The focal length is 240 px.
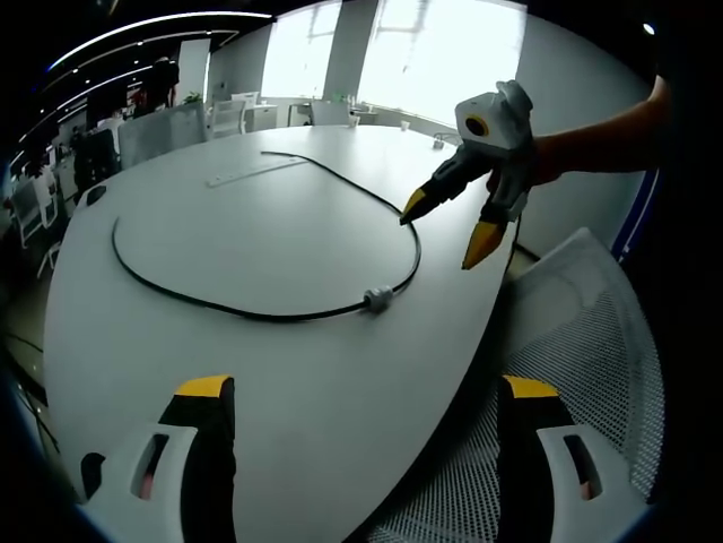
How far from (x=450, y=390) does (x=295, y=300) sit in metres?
0.185

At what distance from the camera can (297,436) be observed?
149mm

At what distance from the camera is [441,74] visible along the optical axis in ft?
6.345

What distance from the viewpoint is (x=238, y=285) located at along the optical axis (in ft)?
0.819

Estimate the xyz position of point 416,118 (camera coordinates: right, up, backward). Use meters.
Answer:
(0.611, 1.869, -2.389)

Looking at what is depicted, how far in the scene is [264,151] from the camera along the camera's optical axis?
67.5 centimetres

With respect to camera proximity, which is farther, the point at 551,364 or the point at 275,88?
the point at 275,88

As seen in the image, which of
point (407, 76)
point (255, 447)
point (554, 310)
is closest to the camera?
point (255, 447)

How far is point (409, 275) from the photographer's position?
310 mm

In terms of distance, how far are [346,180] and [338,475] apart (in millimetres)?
556

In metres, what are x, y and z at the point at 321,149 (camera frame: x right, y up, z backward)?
(-0.154, 0.434, -0.748)

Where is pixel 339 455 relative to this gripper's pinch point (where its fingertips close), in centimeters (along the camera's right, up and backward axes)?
(-2.3, -8.0, -2.8)

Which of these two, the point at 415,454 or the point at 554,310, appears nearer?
the point at 415,454

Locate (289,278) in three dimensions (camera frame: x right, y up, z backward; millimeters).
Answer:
(-90, -6, -274)

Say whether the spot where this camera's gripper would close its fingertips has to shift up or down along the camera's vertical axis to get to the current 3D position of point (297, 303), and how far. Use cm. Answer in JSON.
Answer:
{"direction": "up", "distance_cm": 2.7}

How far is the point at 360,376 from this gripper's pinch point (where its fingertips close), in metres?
0.092

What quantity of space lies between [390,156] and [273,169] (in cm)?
46.8

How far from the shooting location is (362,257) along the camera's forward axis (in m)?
0.328

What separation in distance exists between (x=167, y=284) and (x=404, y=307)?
0.298 metres

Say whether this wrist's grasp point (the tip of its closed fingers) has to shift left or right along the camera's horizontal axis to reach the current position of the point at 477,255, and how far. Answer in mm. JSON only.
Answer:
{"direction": "right", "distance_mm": 100}

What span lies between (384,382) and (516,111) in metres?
0.282

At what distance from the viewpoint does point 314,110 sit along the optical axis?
1.283 m

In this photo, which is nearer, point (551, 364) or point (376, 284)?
point (551, 364)

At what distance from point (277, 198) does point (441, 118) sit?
270.1 centimetres

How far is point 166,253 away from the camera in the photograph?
0.258 meters

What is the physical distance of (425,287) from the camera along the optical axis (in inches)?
12.00

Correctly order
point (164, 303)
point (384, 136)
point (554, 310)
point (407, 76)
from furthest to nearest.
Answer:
point (407, 76)
point (384, 136)
point (554, 310)
point (164, 303)
